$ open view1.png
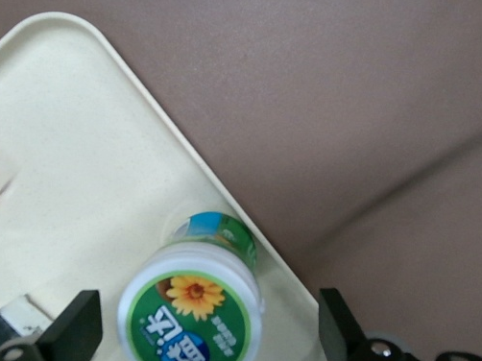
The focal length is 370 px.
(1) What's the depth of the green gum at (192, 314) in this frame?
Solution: 13.7 cm
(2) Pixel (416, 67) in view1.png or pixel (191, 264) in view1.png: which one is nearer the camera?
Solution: pixel (191, 264) in view1.png
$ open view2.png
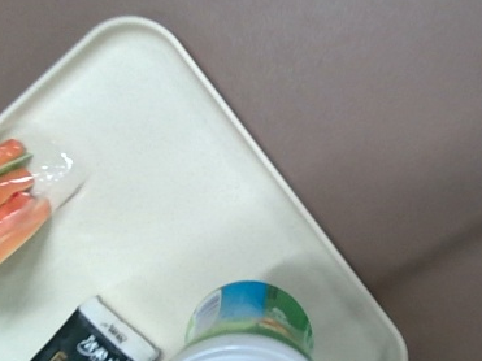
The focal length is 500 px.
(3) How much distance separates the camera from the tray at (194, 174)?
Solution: 29.2 cm
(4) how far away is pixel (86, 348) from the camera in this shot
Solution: 29.0 cm
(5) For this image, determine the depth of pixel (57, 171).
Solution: 30.4 cm
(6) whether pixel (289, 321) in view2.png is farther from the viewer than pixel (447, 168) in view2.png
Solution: nope
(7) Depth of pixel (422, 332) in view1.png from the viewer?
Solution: 22.3 cm
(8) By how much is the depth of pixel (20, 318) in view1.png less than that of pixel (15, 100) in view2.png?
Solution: 9.9 cm
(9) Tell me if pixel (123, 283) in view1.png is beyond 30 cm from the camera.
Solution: nope
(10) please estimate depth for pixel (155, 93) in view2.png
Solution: 28.9 cm
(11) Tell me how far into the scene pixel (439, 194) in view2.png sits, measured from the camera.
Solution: 27.3 cm
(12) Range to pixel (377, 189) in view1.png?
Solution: 21.1 cm
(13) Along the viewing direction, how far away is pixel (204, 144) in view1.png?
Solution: 21.1 cm
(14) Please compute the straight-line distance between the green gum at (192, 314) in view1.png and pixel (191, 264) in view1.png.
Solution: 1.9 cm
